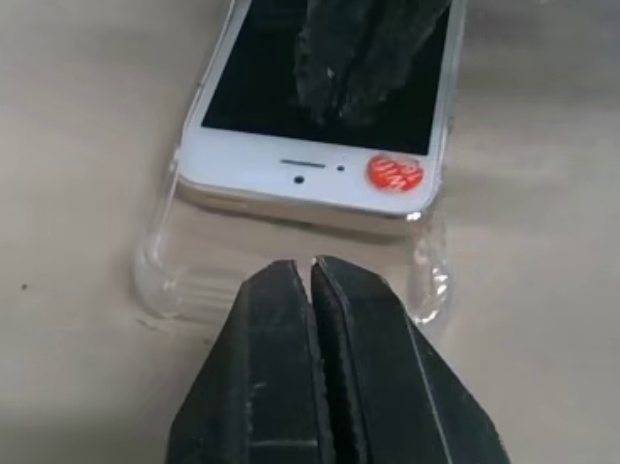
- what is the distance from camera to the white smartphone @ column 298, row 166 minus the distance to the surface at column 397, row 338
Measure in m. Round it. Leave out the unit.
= 0.06
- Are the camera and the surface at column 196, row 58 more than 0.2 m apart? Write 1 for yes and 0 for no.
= 0
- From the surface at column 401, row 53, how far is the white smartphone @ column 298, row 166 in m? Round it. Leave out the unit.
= 0.03
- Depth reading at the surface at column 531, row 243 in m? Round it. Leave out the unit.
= 0.14
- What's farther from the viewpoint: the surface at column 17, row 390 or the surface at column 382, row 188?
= surface at column 382, row 188
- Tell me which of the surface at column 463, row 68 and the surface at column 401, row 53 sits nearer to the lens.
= surface at column 401, row 53
